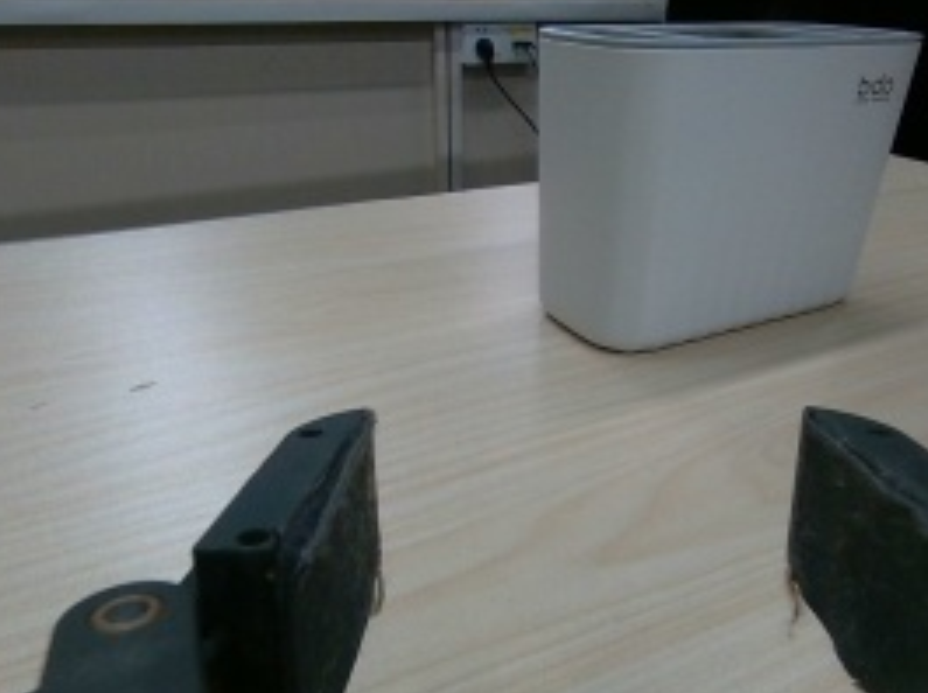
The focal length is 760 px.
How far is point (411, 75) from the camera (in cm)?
155.4
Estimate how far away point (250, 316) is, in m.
0.320
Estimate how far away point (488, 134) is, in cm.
169.3
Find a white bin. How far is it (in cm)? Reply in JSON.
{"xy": [719, 124], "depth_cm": 26.2}
